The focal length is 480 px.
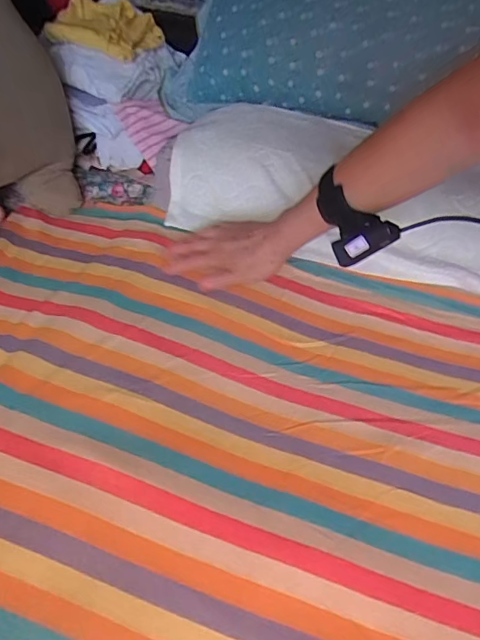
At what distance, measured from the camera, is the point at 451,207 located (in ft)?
2.197

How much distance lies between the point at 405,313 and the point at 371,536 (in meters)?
0.326

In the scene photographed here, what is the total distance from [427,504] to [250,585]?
0.195m

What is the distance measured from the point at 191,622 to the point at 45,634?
11.7 cm

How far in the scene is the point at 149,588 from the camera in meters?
0.405

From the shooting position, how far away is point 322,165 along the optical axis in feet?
2.399

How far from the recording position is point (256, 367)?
0.586 metres

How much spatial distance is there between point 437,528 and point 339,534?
98 mm

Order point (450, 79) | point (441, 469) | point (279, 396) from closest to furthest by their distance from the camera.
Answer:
point (450, 79), point (441, 469), point (279, 396)

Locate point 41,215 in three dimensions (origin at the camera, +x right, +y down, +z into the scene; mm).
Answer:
(-316, -166, 757)

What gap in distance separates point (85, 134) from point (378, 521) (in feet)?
2.523

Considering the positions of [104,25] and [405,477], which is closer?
[405,477]

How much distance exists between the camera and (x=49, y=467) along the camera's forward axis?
0.457 m

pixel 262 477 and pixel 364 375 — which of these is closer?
pixel 262 477

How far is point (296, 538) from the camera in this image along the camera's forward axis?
0.440 meters

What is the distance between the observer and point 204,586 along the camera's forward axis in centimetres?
41.1

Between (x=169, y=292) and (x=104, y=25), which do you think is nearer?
(x=169, y=292)

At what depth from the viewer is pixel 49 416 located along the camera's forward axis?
49.3cm

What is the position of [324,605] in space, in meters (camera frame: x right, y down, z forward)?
(0.073, 0.247, 0.405)

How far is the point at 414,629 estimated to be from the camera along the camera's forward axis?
0.394 metres

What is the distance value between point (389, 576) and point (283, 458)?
14.5 cm

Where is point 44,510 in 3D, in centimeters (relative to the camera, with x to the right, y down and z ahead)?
(-18.0, 17.6, 43.0)

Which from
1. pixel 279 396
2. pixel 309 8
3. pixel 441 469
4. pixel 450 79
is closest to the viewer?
pixel 450 79
